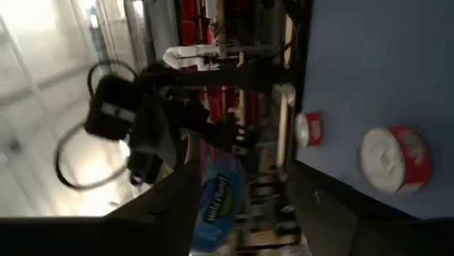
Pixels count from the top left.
Under 100 millimeters from my fingertips to the red-sided tin at x=394, y=153? Write 1 for yes and 0 for no.
0

